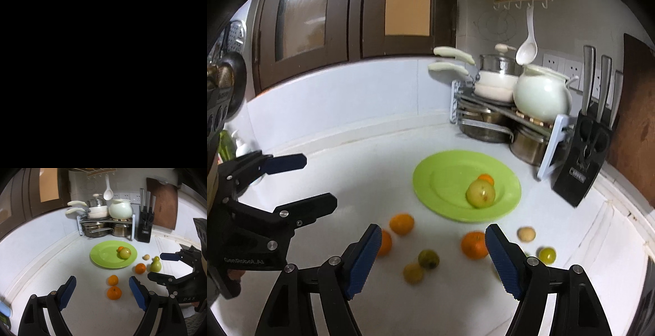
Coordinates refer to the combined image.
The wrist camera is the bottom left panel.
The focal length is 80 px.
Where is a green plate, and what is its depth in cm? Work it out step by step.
Position in the image: (103, 257)
Edges: (89, 254), (137, 254)
Size in pixels = 137 - 89 = 48 px
Real size: about 22.0 cm
Depth = focal length * real size / size in pixels = 80 * 22.0 / 48 = 36.7 cm
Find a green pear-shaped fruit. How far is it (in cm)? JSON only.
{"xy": [156, 267], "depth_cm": 24.1}
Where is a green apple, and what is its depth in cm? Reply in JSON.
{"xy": [125, 253], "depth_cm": 31.5}
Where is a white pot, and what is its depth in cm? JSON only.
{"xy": [121, 209], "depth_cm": 38.5}
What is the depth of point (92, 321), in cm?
15.7
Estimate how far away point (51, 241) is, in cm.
39.7
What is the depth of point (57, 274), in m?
0.30
